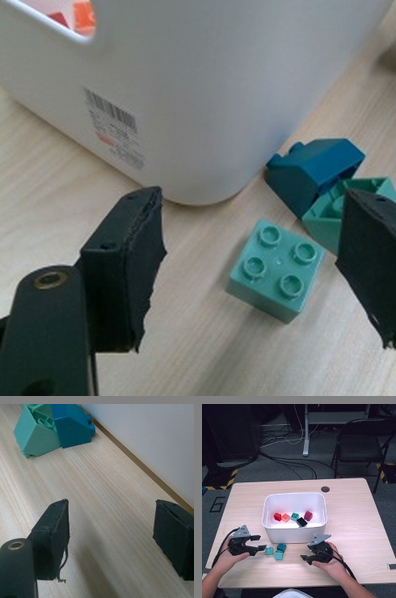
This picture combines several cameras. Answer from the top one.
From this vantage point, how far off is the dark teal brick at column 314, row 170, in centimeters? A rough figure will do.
16 centimeters.

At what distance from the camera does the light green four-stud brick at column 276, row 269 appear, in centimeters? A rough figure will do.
15 centimeters.

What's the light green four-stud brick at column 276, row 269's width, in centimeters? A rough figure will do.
3 centimeters.

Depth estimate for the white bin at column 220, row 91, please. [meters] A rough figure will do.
0.11 meters.

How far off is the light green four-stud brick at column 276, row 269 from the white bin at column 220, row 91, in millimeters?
77 millimeters.

